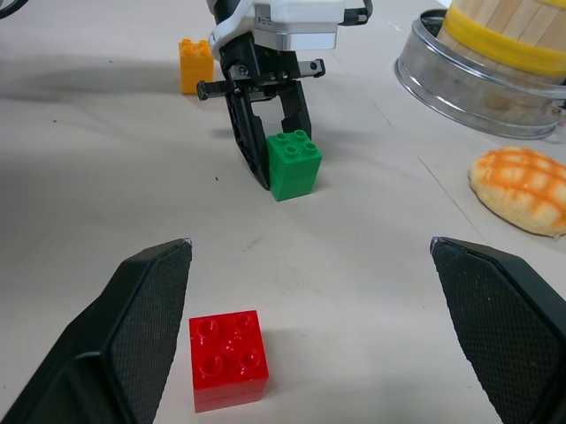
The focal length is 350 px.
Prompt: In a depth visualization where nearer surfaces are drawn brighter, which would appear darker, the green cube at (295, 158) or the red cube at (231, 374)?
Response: The green cube

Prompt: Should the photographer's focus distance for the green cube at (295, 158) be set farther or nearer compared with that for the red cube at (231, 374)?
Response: Farther

